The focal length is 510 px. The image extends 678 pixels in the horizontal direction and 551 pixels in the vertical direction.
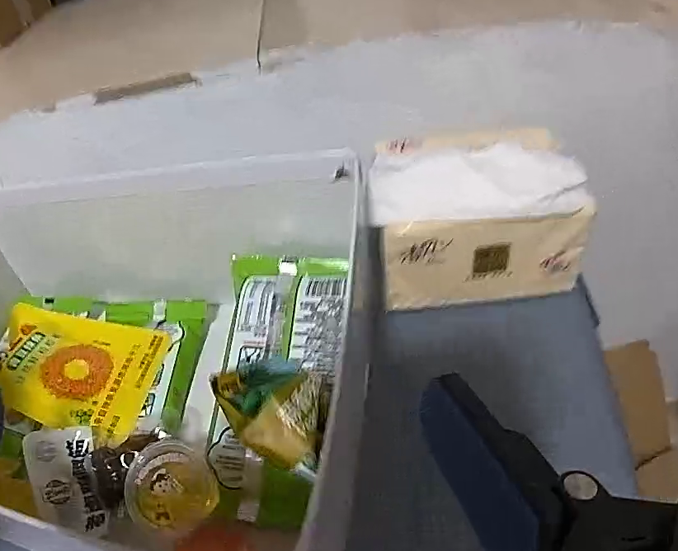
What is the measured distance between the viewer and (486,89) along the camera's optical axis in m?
0.38

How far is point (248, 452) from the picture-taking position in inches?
9.51

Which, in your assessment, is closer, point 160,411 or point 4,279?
point 160,411

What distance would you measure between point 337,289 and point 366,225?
39 millimetres

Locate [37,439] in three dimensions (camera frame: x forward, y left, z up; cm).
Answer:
(23.7, 16.2, -9.6)

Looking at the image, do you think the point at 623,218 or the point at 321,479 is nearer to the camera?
the point at 321,479

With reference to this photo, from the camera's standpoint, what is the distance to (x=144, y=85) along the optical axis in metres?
0.36

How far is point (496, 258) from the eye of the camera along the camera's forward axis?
0.30 meters

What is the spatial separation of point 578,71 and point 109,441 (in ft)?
1.44

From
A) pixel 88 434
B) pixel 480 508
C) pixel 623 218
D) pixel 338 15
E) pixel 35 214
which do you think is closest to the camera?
pixel 480 508

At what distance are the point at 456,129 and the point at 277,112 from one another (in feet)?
0.49

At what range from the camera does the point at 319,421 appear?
0.22 meters

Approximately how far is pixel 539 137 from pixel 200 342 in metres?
0.27

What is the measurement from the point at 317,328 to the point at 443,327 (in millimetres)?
98

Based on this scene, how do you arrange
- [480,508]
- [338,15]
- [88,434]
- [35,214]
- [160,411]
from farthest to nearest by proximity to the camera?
[338,15] > [35,214] > [160,411] > [88,434] > [480,508]

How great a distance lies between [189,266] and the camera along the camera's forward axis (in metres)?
0.32

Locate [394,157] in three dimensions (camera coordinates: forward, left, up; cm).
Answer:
(29.3, -3.4, 6.8)

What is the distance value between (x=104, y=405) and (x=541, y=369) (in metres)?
0.26

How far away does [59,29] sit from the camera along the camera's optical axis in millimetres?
582

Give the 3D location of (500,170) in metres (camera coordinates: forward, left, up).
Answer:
(0.270, -0.092, 0.055)

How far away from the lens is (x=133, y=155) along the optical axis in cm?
39.6

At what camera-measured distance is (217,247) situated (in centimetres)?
30.6

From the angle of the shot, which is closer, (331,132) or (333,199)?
(333,199)
